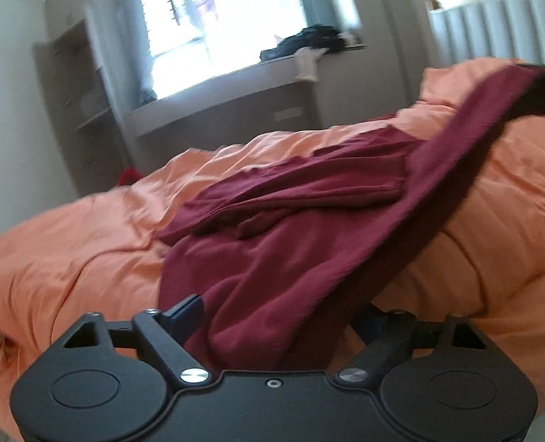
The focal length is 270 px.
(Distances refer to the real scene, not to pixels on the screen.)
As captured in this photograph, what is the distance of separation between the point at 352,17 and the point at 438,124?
1.784 metres

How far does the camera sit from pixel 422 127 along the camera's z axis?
18.71 inches

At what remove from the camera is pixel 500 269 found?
207mm

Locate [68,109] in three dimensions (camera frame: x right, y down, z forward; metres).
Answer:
(-1.723, -0.969, 1.647)

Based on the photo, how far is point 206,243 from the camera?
0.293m

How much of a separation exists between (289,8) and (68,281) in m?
2.848

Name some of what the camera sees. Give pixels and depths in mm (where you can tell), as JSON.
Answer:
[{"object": "orange duvet", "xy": [90, 244]}, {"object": "dark red garment", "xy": [307, 214], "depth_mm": 273}, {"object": "padded headboard", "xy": [488, 27]}]

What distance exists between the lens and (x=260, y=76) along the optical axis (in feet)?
5.600

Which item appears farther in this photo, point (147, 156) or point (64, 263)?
point (147, 156)

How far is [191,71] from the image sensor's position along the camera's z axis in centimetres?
223.8

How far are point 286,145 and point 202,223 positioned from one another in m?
0.427

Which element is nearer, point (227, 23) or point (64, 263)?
point (64, 263)

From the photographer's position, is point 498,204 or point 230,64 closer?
point 498,204

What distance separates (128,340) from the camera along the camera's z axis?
0.274 feet

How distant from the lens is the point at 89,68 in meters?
1.890

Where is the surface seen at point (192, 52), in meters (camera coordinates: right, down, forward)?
(-0.766, -1.623, 2.150)

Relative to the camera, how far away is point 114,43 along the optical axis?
159.6 centimetres

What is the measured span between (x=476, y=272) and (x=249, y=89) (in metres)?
1.857
